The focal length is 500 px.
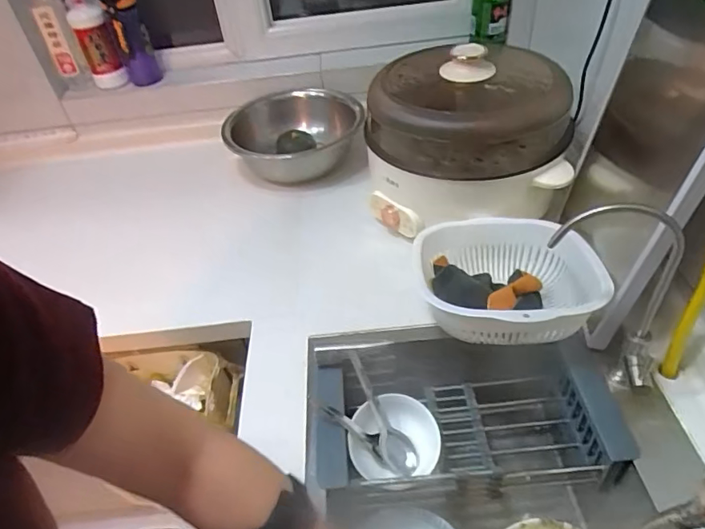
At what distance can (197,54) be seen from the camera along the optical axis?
46.51 inches

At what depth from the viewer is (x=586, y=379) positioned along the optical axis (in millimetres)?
624

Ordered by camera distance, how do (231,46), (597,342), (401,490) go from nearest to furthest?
(401,490) → (597,342) → (231,46)

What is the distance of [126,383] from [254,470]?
0.115 m

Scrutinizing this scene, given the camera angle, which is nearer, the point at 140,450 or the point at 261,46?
the point at 140,450

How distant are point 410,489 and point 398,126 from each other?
505mm

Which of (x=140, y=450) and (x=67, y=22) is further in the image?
(x=67, y=22)

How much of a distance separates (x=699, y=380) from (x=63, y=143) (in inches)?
51.94

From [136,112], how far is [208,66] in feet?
0.655

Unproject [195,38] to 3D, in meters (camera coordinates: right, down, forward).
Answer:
(-0.363, -0.522, 1.155)

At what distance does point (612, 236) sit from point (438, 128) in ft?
1.007

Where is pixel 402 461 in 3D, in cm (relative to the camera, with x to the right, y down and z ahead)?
(6.4, 25.3, 64.2)

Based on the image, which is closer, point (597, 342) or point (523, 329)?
point (523, 329)

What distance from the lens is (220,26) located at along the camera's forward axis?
115.2 centimetres

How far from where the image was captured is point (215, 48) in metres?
1.167

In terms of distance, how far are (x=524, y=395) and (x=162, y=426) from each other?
1.828ft

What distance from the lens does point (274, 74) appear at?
1.144 metres

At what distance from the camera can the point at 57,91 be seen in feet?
3.687

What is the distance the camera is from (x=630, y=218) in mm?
721

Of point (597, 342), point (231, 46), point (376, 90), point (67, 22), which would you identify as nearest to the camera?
point (597, 342)

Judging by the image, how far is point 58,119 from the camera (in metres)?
1.148

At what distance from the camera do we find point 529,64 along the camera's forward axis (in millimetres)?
822

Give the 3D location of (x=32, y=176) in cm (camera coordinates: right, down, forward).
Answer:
(-76.1, -20.9, 118.7)
